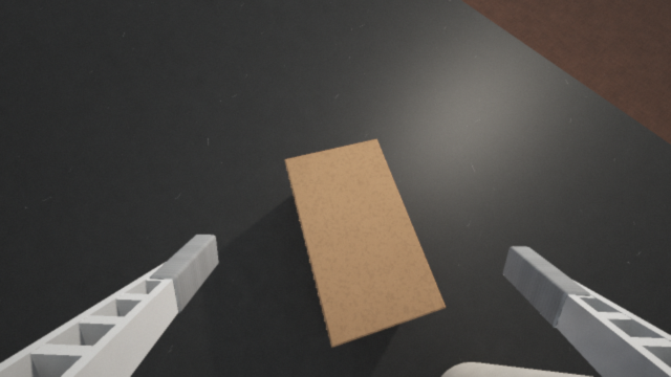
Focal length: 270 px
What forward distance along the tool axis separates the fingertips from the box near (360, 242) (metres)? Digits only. 0.033
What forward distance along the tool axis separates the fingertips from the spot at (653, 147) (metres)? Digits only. 0.158
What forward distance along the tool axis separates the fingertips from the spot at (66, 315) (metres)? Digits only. 0.041
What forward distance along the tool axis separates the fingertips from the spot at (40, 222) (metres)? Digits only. 0.076
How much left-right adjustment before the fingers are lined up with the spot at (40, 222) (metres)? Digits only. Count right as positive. -0.216
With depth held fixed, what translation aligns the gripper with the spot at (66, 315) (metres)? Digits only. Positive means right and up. (-0.176, -0.070)
